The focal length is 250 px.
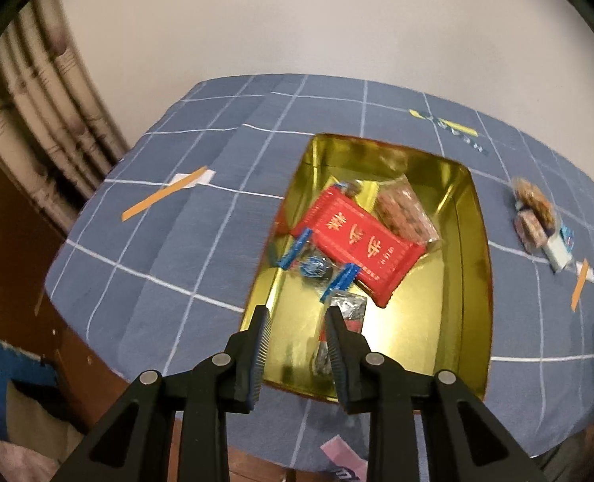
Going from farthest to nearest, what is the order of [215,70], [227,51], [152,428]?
[215,70] → [227,51] → [152,428]

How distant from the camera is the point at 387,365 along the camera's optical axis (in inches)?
2.73

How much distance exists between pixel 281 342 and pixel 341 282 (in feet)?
0.22

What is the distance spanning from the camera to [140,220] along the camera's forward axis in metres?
0.27

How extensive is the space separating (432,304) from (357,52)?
47.0cm

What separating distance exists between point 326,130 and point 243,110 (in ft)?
0.53

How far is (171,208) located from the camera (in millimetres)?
269

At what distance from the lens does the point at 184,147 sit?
33.4 cm

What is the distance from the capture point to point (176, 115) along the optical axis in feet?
1.32

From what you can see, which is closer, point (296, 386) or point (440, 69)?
point (296, 386)

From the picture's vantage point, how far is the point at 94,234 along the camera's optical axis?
263 millimetres

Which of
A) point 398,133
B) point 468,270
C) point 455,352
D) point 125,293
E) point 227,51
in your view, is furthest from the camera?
point 227,51

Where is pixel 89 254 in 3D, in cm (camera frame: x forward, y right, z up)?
(24.5, -28.2, -1.5)

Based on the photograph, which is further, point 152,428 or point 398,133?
point 398,133

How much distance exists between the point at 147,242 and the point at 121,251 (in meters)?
0.04

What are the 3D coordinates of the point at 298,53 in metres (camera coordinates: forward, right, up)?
(0.403, 0.003, 0.396)

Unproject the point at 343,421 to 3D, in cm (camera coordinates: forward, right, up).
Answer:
(14.5, 3.5, -13.5)

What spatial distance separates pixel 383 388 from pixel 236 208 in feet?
0.76

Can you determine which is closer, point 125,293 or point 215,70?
point 125,293

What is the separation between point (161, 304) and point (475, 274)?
0.29m

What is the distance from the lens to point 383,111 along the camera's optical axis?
1.143 feet

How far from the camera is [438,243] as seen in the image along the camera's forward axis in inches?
7.91

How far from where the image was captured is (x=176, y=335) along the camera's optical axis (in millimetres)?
189
